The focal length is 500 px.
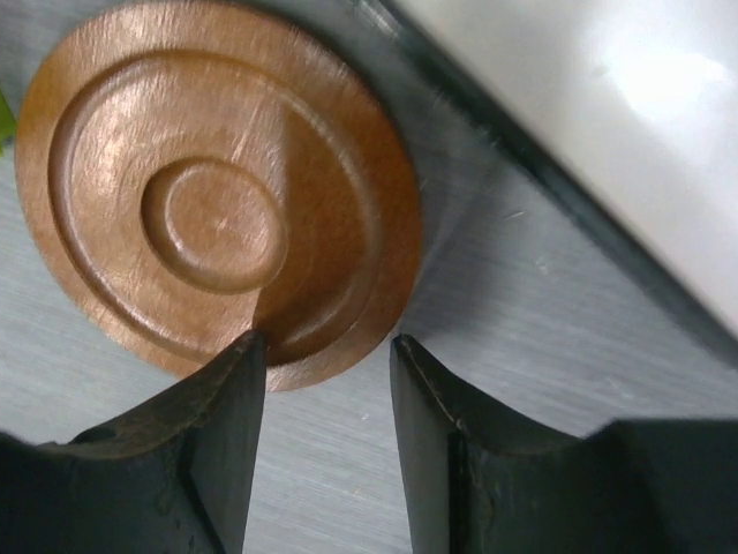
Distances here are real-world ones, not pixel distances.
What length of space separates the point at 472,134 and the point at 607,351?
75 millimetres

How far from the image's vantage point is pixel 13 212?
14.5cm

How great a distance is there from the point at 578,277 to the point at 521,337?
0.078 ft

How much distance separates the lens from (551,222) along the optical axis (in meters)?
0.128

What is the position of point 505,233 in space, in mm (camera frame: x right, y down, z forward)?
(35, -11, 131)

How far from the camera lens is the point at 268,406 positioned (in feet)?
0.571

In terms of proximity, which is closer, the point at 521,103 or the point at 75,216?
the point at 521,103

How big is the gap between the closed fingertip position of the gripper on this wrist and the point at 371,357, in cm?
1.7

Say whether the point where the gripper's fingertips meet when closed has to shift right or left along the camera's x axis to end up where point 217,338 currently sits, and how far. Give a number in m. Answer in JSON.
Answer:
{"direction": "left", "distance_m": 0.034}

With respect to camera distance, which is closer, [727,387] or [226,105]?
[226,105]

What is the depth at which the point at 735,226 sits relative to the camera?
12.1 cm

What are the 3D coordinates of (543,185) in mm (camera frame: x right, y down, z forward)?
(36, -19, 107)

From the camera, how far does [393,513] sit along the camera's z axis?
0.641 feet

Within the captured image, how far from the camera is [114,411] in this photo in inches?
7.30

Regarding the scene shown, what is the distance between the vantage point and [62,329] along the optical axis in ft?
0.548

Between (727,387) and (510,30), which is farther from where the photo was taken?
(727,387)

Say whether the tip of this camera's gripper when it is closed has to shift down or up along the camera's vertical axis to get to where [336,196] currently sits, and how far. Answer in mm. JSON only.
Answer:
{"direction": "up", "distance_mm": 39}

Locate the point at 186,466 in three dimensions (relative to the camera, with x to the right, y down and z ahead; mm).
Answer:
(-26, 26, 67)

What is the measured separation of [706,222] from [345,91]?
0.089 metres

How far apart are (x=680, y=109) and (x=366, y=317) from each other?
0.086 meters

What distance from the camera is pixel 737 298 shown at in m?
0.130

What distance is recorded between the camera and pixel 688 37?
102 millimetres

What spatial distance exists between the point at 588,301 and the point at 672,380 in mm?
38

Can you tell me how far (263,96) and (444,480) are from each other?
8.9cm

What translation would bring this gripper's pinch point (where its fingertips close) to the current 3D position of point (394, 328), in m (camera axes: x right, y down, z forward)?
(0.020, -0.004, 0.002)
